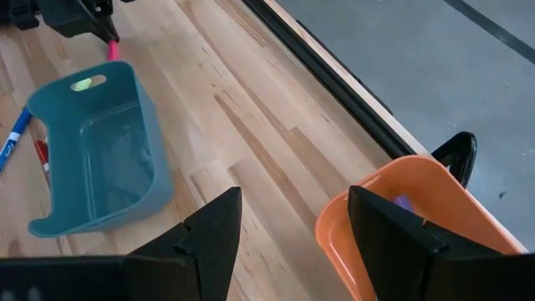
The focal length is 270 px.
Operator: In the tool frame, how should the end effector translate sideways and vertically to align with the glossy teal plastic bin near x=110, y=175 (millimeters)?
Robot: left by 241 millimeters, then down by 110 millimeters
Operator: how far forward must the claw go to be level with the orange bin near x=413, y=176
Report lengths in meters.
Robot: around 0.166 meters
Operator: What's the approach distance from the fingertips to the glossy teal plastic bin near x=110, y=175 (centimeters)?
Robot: around 24.7 centimeters
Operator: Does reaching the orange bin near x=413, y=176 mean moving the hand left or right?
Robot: right
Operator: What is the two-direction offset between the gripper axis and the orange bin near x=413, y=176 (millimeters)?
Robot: right by 140 millimeters, then down by 72 millimeters
